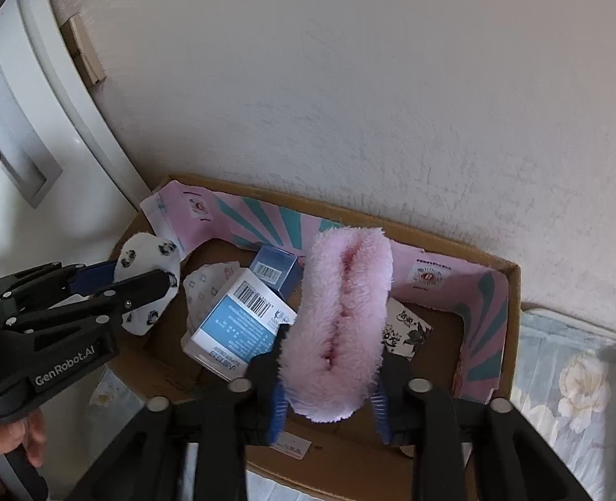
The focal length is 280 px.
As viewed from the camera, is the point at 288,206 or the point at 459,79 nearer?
the point at 459,79

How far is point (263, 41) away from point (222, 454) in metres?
0.180

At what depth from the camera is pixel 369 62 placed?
0.112 m

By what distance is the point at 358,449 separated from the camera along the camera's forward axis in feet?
0.565

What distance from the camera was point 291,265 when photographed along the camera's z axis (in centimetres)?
25.3

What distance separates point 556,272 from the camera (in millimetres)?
149

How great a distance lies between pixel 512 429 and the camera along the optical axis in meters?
0.045

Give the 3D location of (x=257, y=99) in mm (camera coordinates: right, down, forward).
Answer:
(-34, -98, 160)

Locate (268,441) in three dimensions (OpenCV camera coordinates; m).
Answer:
(-0.012, 0.052, 0.062)

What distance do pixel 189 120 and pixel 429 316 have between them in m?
0.271

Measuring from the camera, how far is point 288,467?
0.121 metres

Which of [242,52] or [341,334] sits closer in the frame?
[341,334]

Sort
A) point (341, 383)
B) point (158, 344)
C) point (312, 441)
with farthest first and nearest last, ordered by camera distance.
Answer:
point (158, 344), point (312, 441), point (341, 383)

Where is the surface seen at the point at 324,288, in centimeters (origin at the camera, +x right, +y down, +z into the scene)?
(0.6, 1.4, 10.4)

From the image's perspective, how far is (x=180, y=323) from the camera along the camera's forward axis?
10.56 inches

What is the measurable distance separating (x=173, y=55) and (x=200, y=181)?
125mm

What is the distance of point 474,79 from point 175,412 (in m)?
0.174

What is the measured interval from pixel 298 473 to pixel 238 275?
0.157m

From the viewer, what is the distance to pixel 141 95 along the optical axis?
7.76 inches

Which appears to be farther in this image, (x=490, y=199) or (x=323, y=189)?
(x=323, y=189)

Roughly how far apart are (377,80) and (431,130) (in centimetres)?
3.9

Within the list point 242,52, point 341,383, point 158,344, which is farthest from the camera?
point 158,344

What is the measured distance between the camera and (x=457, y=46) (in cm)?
8.4
